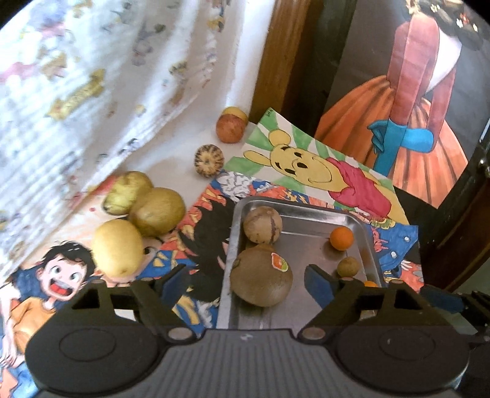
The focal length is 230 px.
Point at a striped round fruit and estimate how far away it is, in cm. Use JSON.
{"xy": [209, 161], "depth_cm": 33.4}
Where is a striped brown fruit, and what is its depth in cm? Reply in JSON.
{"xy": [262, 225], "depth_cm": 25.7}
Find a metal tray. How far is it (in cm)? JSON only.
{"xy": [306, 211], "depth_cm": 32.6}
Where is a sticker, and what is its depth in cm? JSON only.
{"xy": [279, 262], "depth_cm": 20.4}
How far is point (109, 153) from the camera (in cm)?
23.8
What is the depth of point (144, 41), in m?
0.201
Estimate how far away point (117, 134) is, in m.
0.237
